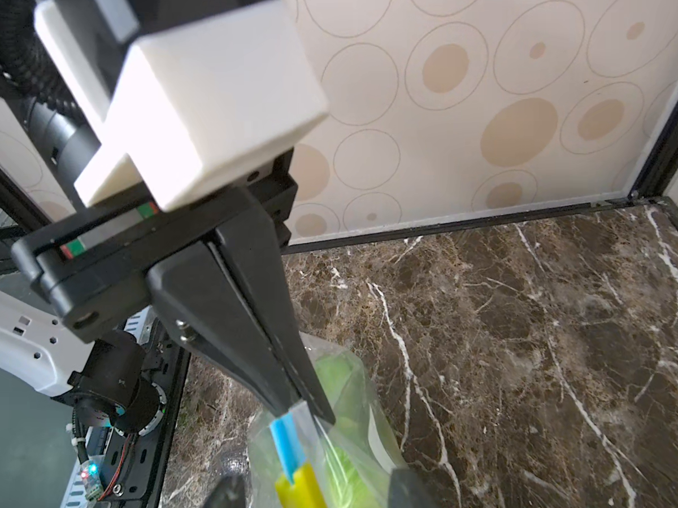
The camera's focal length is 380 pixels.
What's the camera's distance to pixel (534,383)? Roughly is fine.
approximately 454 mm

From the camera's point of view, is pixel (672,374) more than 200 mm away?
yes

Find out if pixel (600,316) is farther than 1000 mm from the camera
no

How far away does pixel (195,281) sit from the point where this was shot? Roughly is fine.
approximately 119 mm

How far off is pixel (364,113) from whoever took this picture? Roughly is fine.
approximately 550 mm

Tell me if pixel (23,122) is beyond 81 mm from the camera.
yes

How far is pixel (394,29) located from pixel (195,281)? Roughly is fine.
approximately 456 mm

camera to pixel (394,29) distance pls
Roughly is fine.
approximately 477 mm

